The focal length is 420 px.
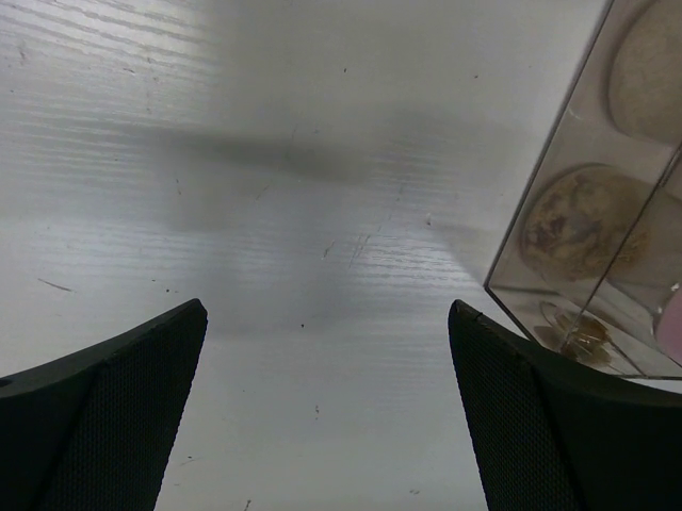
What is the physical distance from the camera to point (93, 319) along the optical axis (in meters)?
0.186

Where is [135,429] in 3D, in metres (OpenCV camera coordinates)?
(-0.050, 0.041, 0.100)

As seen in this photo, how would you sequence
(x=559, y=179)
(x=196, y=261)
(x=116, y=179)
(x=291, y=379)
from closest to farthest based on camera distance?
(x=116, y=179), (x=196, y=261), (x=559, y=179), (x=291, y=379)

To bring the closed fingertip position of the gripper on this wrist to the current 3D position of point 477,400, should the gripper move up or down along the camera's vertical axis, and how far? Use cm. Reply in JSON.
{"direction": "down", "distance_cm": 2.2}

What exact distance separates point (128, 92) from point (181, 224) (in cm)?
5.3

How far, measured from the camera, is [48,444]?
0.071 m

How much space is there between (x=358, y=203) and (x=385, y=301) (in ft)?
0.187

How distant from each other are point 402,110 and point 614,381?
130mm

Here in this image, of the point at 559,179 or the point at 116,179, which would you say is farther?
the point at 559,179

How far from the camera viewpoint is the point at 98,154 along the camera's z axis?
0.511 ft

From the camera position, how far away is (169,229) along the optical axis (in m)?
0.175

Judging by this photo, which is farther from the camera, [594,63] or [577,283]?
[577,283]

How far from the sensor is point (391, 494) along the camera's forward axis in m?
0.300

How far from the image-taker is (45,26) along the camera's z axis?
135 millimetres

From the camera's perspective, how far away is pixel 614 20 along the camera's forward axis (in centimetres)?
17.2

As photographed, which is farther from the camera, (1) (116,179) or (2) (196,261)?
(2) (196,261)

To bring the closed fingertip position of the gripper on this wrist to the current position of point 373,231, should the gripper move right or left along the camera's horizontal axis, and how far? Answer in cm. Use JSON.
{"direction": "right", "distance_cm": 2.1}

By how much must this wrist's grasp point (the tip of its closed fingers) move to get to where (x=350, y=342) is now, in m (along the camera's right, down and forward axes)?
(0.011, 0.028, 0.075)

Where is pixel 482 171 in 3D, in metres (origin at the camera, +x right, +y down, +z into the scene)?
(0.065, -0.041, 0.194)

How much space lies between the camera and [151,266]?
0.181 metres

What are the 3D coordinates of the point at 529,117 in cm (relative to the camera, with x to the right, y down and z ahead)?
(8.4, -6.4, 18.6)

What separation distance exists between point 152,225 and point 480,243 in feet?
0.505

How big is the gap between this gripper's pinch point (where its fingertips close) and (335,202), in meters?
0.055

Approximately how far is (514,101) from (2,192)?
20.8 cm

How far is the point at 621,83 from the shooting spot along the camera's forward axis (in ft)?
0.582

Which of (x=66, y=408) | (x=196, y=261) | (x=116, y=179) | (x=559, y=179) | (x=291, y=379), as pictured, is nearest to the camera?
(x=66, y=408)

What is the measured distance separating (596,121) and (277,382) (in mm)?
204
